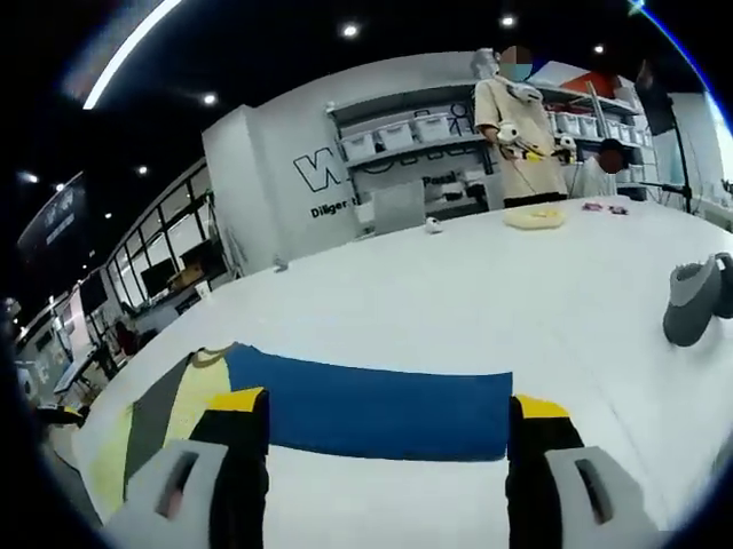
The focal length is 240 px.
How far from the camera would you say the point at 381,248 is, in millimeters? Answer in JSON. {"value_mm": 804}
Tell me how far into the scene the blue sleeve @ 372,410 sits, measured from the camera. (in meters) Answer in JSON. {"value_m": 0.211}
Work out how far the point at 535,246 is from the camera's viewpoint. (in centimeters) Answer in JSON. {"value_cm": 46.2}
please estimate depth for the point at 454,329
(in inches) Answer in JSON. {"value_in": 11.6}
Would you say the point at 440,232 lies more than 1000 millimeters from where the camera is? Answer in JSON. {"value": false}
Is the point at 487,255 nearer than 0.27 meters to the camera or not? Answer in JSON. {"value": false}
